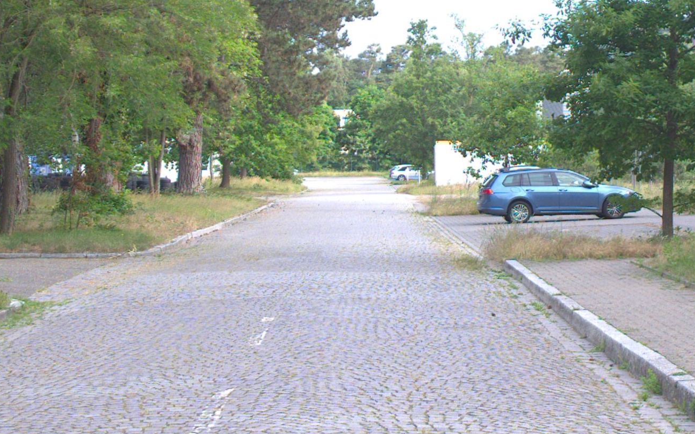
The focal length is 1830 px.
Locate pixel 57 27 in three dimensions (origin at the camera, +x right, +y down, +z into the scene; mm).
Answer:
(-5019, -3261, 31740)

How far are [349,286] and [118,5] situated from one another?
37.0 ft

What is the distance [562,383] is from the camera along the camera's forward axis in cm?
1329

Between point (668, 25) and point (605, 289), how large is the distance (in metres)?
8.56

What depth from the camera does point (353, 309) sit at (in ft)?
64.4

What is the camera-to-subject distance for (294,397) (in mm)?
11990

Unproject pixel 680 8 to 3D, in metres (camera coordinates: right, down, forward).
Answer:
(5.27, -3.28, 28.76)

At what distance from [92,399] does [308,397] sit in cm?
142

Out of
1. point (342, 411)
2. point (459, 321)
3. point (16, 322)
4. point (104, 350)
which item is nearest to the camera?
point (342, 411)

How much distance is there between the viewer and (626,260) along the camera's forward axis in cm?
2696

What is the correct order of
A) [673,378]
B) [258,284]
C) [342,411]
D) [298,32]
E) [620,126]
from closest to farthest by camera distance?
[342,411], [673,378], [258,284], [620,126], [298,32]

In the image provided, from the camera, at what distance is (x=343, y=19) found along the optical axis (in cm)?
7011

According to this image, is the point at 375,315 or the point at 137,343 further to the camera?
the point at 375,315

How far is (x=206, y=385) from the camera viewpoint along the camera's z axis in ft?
41.7

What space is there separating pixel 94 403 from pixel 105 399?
34cm

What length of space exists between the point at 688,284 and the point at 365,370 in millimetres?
8906

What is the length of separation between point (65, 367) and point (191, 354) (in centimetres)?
107

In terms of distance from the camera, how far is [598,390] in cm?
1320

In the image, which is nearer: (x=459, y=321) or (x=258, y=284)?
(x=459, y=321)

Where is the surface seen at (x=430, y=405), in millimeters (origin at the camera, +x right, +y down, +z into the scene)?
(539, 1209, 11824)

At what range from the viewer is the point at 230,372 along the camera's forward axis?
1351 cm

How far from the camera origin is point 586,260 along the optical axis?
26817 millimetres

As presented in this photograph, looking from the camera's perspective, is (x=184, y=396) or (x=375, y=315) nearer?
(x=184, y=396)
